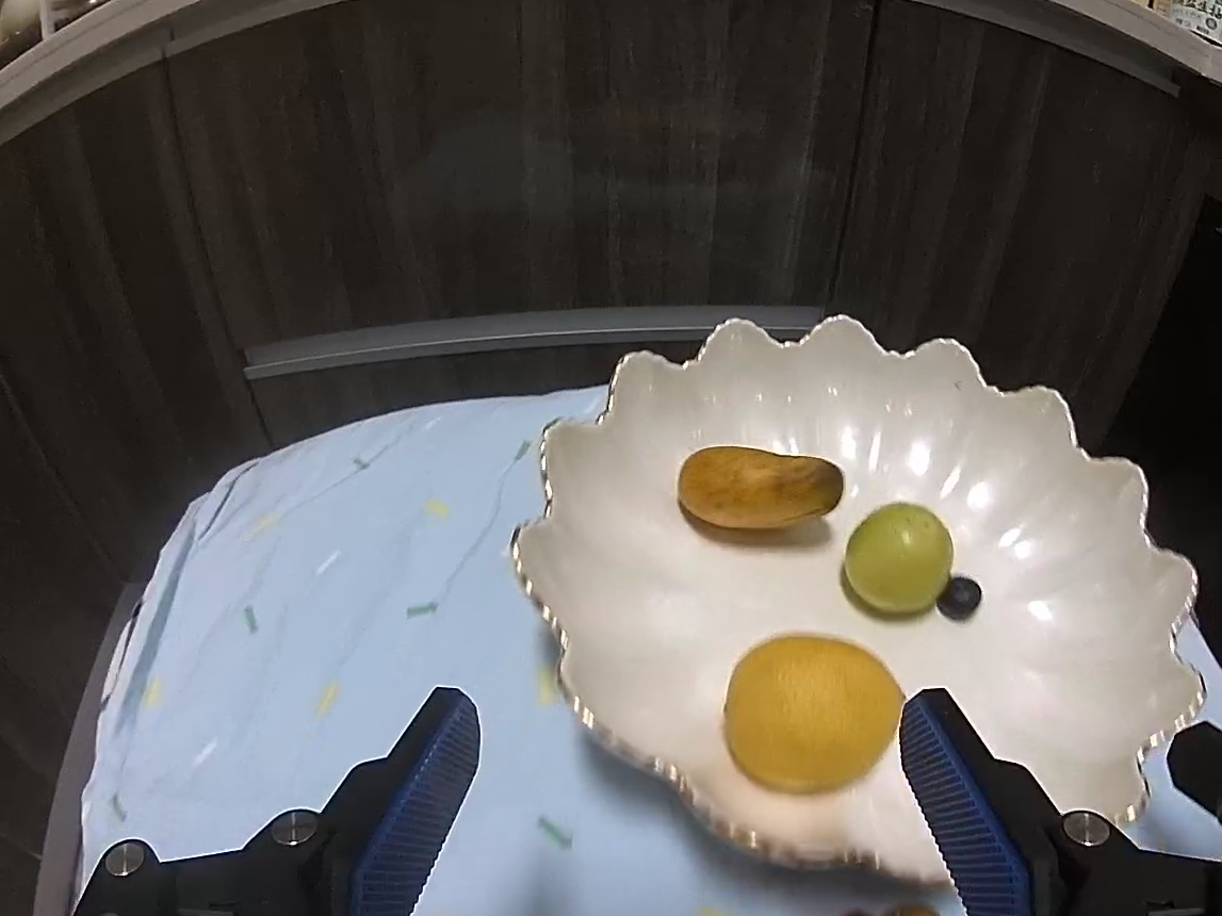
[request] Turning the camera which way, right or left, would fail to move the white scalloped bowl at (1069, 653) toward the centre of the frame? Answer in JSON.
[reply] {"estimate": "left"}
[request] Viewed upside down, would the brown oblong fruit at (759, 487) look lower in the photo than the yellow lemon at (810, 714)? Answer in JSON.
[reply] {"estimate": "yes"}
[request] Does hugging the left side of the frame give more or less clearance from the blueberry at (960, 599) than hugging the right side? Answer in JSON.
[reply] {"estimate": "more"}
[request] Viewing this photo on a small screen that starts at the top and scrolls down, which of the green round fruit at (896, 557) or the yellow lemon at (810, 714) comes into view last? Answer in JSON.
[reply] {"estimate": "the yellow lemon"}
